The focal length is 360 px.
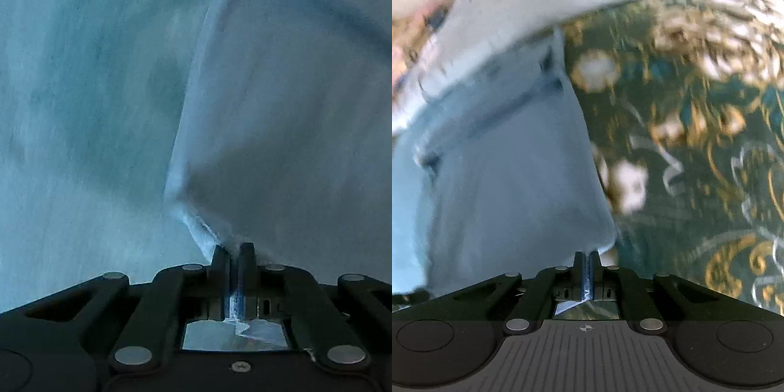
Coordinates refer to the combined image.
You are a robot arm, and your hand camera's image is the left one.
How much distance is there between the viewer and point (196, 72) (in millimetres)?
226

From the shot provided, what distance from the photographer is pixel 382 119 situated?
29.3 cm

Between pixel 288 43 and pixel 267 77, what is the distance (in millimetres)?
41

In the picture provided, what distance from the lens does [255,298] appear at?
0.349 feet

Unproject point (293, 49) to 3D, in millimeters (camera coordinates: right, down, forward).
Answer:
(74, -113, 259)

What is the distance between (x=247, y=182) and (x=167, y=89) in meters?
0.078

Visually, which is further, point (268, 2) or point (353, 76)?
point (353, 76)

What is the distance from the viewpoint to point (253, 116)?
0.238 m

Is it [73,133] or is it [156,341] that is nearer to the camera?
[156,341]

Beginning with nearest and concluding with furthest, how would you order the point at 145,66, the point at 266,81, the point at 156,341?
the point at 156,341 < the point at 145,66 < the point at 266,81

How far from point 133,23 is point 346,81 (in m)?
0.183

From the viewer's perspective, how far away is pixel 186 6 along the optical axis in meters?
0.227

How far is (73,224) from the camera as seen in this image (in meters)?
0.189

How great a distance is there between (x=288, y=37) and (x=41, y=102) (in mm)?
188

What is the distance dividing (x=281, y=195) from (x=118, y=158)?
0.111m

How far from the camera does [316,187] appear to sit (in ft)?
0.836

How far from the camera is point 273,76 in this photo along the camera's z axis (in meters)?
0.248

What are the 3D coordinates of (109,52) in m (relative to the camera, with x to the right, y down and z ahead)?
(-0.054, -0.085, 0.204)

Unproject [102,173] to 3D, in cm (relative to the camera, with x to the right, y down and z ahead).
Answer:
(-5.2, -1.2, 19.8)

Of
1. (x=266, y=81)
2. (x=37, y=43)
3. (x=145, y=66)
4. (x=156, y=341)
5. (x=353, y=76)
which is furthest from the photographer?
(x=353, y=76)

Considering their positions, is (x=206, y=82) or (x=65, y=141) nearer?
(x=65, y=141)

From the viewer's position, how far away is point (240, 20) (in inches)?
9.52

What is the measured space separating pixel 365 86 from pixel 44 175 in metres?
0.267
